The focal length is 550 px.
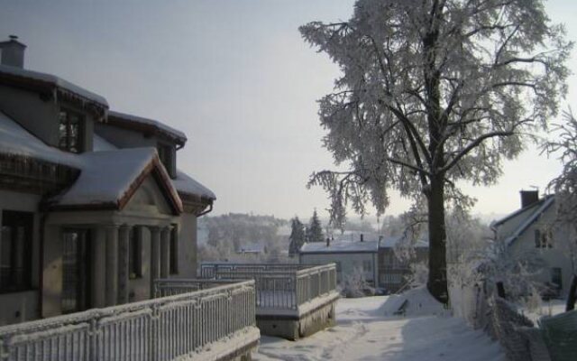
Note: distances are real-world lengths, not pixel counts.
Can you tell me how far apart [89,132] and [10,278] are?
14.4 ft

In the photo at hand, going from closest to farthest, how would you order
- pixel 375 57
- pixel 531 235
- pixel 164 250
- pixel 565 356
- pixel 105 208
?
pixel 565 356 < pixel 105 208 < pixel 164 250 < pixel 375 57 < pixel 531 235

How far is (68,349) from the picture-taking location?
5969 millimetres

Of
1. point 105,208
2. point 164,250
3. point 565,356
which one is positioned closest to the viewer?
point 565,356

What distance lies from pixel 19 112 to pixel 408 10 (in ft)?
46.1

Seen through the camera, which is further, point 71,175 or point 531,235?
point 531,235

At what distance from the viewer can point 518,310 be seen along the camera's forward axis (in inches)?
392

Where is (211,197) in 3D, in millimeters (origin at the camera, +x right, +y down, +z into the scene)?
(-2916, 631, 20906)

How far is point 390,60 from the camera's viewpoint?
70.3 feet

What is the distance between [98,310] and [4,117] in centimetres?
830

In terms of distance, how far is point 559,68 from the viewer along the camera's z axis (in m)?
21.2

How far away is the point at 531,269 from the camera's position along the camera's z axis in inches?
1377

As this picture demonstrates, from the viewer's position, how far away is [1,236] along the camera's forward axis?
11.2 meters

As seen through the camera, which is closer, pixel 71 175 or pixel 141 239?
pixel 71 175

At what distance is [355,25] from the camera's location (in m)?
21.4

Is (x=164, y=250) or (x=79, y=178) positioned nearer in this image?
(x=79, y=178)

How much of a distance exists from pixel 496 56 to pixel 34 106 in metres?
16.7

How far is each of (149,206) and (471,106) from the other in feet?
43.8

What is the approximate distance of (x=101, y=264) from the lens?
13617 millimetres

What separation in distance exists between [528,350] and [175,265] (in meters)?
14.0

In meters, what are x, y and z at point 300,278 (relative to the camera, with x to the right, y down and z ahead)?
(0.33, 2.65, 14.98)

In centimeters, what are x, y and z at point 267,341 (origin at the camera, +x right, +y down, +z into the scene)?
(-54, 412, 1415)

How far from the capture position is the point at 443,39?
67.4 feet
